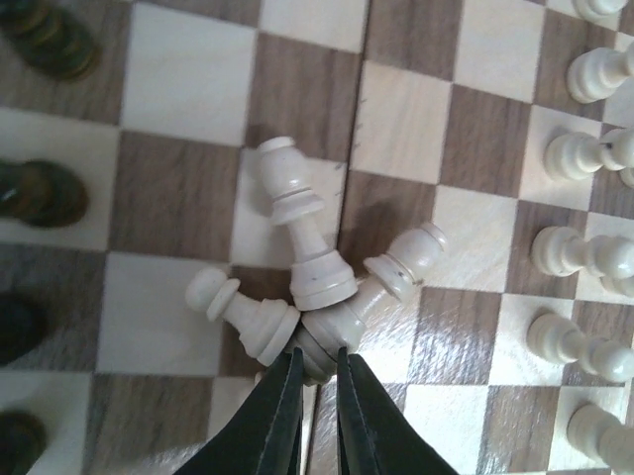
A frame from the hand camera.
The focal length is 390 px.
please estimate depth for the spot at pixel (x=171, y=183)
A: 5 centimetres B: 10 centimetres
B: 10 centimetres
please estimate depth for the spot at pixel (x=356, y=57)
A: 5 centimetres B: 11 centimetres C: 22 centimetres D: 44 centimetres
B: 11 centimetres
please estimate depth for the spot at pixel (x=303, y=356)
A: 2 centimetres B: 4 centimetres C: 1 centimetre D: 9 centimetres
D: 9 centimetres
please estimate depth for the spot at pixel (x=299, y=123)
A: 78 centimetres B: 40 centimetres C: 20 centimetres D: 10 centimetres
D: 10 centimetres
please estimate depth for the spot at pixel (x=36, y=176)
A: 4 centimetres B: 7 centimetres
B: 7 centimetres
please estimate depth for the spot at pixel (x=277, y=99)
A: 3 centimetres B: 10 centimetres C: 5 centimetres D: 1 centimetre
B: 10 centimetres
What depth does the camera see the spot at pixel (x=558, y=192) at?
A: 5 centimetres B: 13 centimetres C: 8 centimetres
B: 13 centimetres
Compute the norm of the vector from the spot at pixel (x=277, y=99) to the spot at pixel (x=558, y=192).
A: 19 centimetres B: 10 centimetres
B: 10 centimetres
